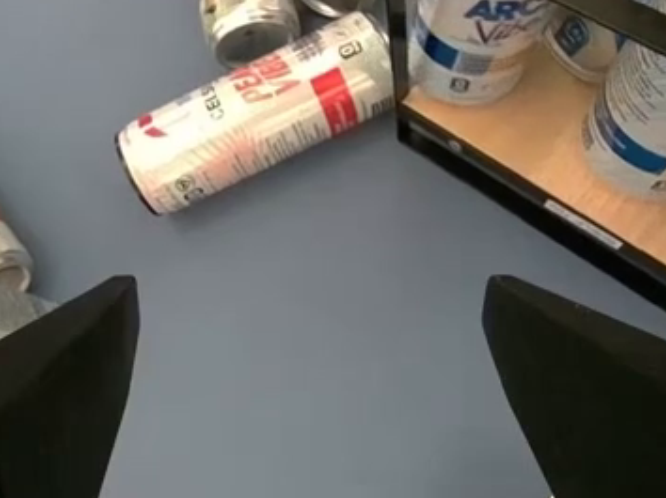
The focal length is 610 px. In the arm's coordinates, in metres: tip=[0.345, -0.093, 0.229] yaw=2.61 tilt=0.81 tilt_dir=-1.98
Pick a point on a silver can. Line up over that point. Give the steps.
Silver can: pixel (247, 12)
Going straight down, the gripper lands at: (336, 425)
Gap right in the picture ≈ -0.037 m
Gap up in the picture ≈ 0.213 m
Picture right, in the arm's axes = (cos(yaw), sin(yaw)) = (cos(2.61), sin(2.61)) = (-0.862, 0.507)
Picture up, in the arm's axes = (-sin(yaw), cos(yaw)) = (-0.507, -0.862)
Move = gap right · picture right + gap up · picture up = -0.037 · (-0.862, 0.507) + 0.213 · (-0.507, -0.862) = (-0.076, -0.202) m
Target = tip + move = (0.345, -0.093) + (-0.076, -0.202) = (0.269, -0.295) m
Length of the move = √((-0.076)² + (-0.202)²) = 0.216 m
Lined up before the move (within 0.02 m)? 0.216 ≥ 0.02, so no
